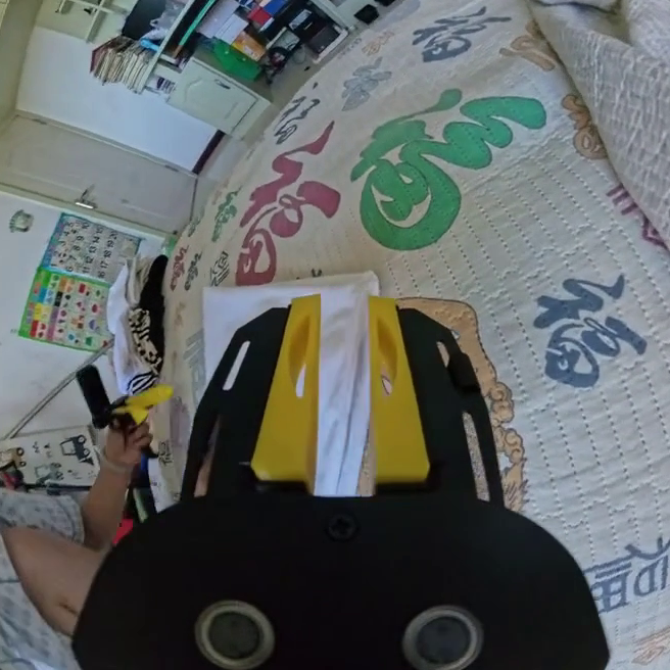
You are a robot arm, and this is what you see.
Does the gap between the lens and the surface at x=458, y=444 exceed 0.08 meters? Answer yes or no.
No.

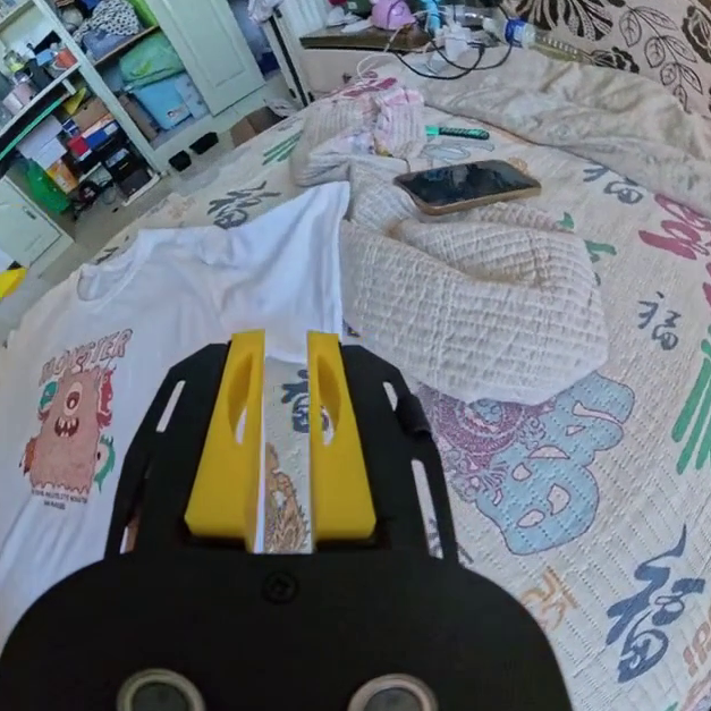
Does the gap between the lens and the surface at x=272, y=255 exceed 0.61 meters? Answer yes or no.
No.

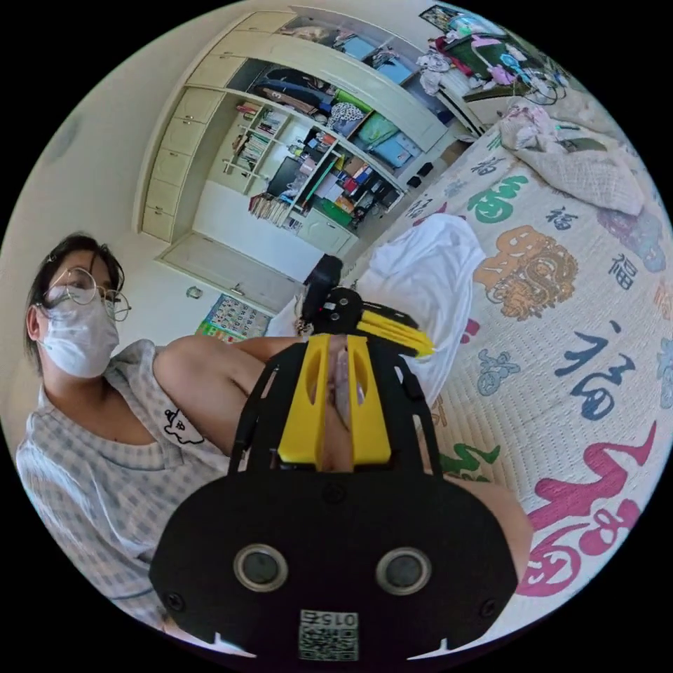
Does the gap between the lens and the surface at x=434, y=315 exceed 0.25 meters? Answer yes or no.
Yes.

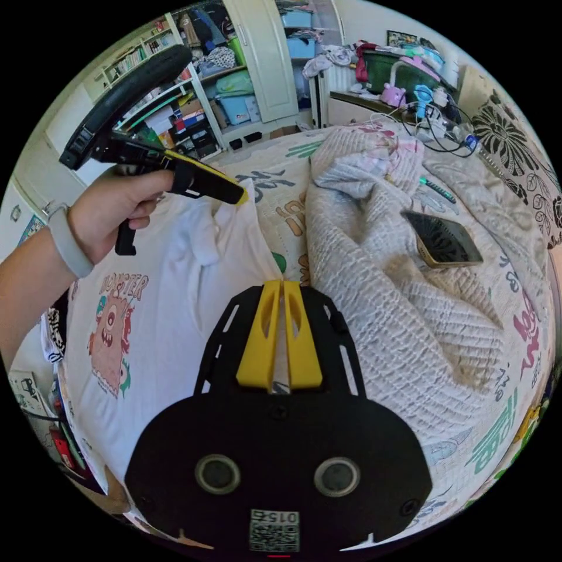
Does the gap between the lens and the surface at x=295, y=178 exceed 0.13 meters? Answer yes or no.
Yes.

